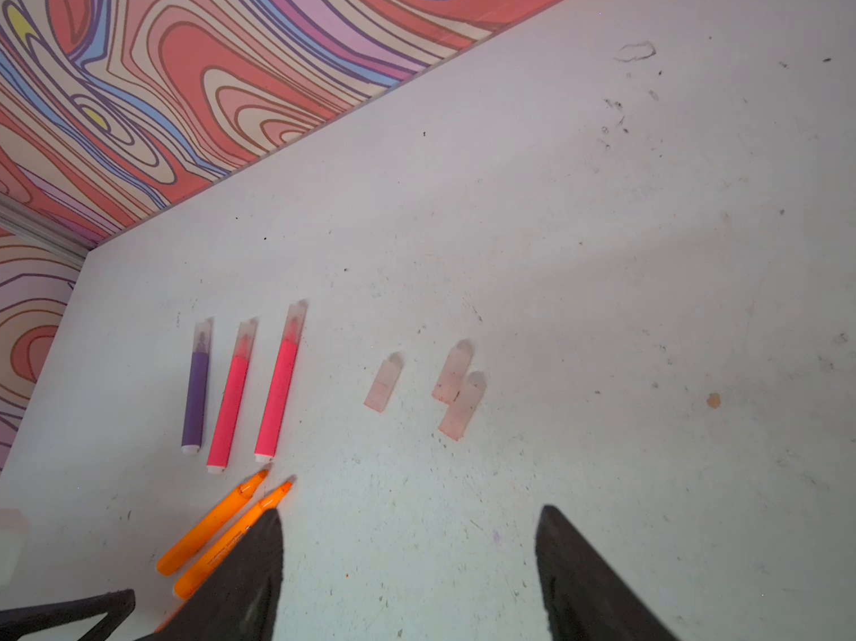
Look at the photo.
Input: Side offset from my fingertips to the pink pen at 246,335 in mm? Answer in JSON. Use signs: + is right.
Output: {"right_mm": -155}
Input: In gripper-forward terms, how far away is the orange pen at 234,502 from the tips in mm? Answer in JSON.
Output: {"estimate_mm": 148}
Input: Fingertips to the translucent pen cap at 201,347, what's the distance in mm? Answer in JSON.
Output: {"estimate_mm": 381}
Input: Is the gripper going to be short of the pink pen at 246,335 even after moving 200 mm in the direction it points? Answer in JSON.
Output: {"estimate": true}
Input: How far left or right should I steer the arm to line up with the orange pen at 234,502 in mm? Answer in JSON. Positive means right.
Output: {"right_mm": -132}
